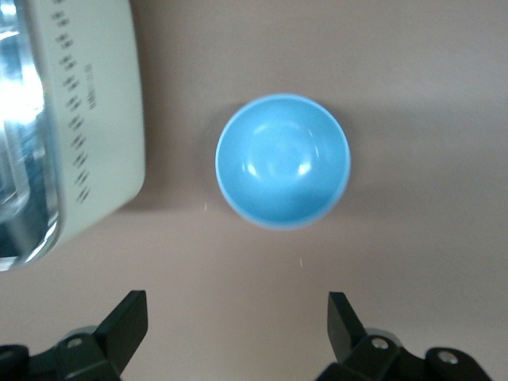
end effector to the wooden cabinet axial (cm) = no wooden cabinet visible
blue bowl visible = yes
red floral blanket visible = no
